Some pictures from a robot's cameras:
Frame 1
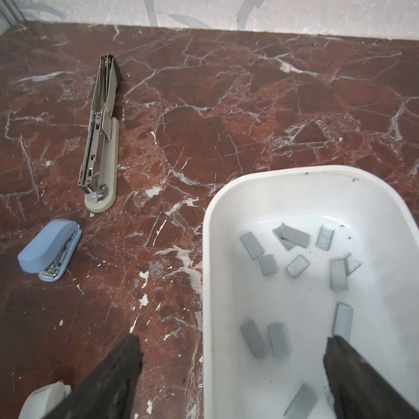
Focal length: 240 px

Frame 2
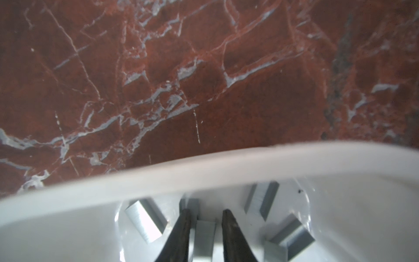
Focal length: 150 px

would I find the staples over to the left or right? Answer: left
